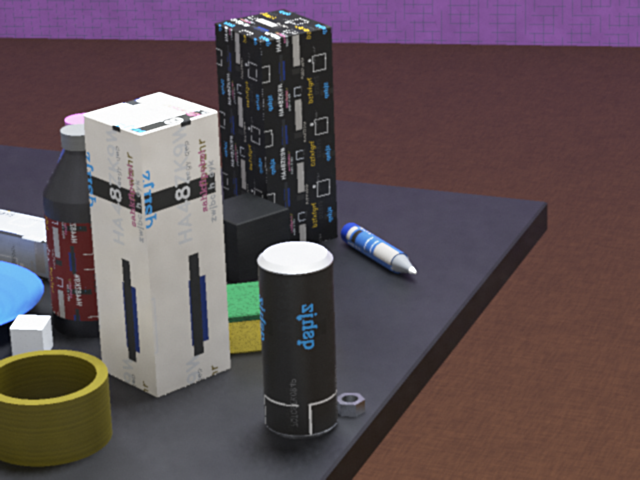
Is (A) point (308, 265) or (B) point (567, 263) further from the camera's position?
(B) point (567, 263)

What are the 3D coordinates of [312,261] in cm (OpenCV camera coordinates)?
(-0.5, 1.5, 142.2)

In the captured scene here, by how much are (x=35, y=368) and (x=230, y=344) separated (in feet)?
0.558

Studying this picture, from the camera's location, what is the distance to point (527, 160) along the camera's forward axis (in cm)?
410.5

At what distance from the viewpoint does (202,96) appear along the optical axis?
4.571 m

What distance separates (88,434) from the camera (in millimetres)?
1445

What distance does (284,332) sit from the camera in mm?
1432

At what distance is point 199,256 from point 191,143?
8.9cm

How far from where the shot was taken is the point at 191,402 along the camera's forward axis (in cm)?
152.6

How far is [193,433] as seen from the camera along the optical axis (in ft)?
4.851

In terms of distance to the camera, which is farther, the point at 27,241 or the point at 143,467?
the point at 27,241

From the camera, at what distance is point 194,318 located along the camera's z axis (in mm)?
1540

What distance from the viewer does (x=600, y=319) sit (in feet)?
11.041

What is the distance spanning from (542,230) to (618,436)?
1144 millimetres

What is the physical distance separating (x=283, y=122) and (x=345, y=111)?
8.816ft

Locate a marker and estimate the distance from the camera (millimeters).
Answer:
[376, 249], 1760 millimeters

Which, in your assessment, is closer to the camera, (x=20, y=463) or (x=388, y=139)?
(x=20, y=463)

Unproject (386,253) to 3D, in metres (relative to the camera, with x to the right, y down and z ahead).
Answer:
(0.057, 0.012, 1.748)
